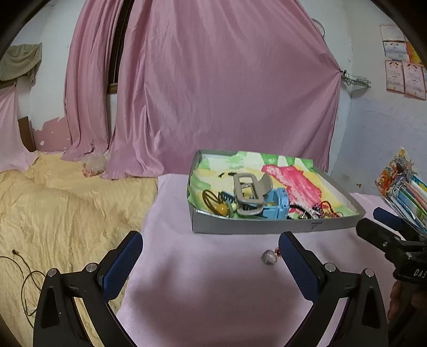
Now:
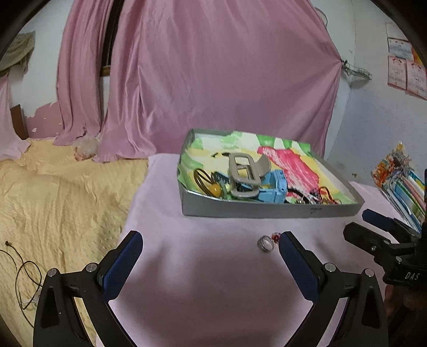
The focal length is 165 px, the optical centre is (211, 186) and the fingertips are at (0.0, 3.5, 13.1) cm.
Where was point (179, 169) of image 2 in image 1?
[188, 191]
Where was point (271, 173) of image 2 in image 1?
[274, 191]
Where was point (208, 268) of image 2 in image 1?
[216, 279]
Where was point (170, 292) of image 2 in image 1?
[181, 301]
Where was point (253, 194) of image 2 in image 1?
[257, 211]
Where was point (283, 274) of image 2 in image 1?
[285, 284]
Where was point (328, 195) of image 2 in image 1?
[330, 209]
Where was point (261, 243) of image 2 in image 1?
[265, 257]
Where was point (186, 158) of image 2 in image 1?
[194, 179]
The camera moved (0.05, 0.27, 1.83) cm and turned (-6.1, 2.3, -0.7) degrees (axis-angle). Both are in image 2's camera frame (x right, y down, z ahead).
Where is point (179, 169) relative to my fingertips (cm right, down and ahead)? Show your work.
Match in image 1: (188, 191)
Lens distortion: small
With the camera's turn undone = (188, 191) rotated by (6.1, -2.3, 0.7) degrees = (181, 173)
Shift in y = 173 − 169 = 4 px, too small to triangulate
Estimated depth ≈ 18.2 cm
Right of the camera = (x − centre x) × depth / focal length = (179 − 211) × 18.2 / 165 = -3.5 cm
Down from the camera = (y − centre y) × depth / focal length = (169 − 186) × 18.2 / 165 = -1.9 cm
From the fingertips = (right, down, depth) − fingertips = (-3.5, -1.9, 18.2) − (0.0, 3.5, 13.1) = (-3.5, -5.4, 5.1) cm
Would closing now pinch that exact spot? no
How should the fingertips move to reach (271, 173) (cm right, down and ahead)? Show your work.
Match in image 1: (274, 191)
Lens distortion: small
With the camera's turn undone = (274, 191) rotated by (6.1, -2.3, 0.7) degrees = (267, 174)
Shift in x = 267 − 271 = -4 px, too small to triangulate
Estimated depth ≈ 23.6 cm
Right of the camera ≈ 9.1 cm
Down from the camera ≈ -1.9 cm
From the fingertips = (right, down, depth) − fingertips = (9.1, -1.9, 23.6) − (0.0, 3.5, 13.1) = (9.1, -5.4, 10.5) cm
Would closing now pinch that exact spot? no
